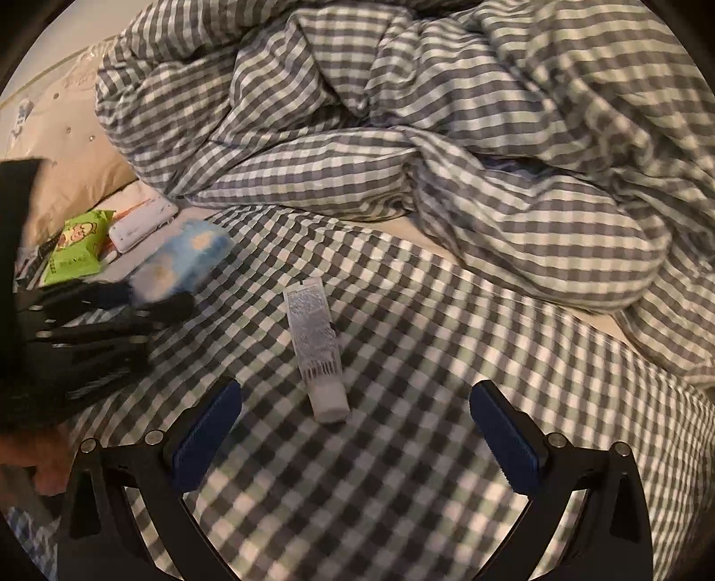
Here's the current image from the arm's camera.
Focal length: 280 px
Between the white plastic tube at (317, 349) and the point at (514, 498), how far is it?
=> Approximately 151 mm.
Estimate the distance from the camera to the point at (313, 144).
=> Approximately 231 mm.
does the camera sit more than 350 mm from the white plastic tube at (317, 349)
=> No.
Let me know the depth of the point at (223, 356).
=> Approximately 173 mm.
